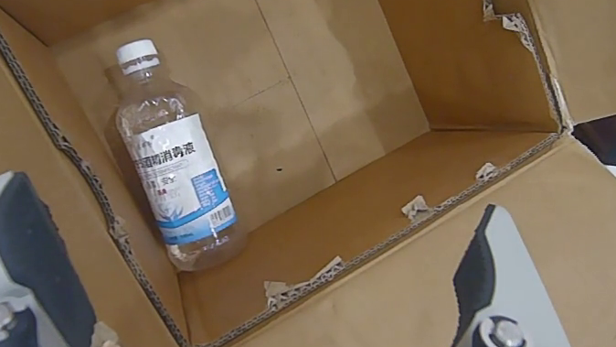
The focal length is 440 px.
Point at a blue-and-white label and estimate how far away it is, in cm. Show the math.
Location: (174, 158)
Edge pixels: (162, 125), (203, 238)
Size in pixels = √((203 − 162)² + (238 − 125)²) = 120 px
Physical size ≈ 9.1 cm
Distance = focal length × physical size ÷ size in pixels = 440 × 9.1 ÷ 120 = 33.4 cm
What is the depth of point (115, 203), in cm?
27.1
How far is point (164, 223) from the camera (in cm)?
33.9
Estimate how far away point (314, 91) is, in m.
0.415
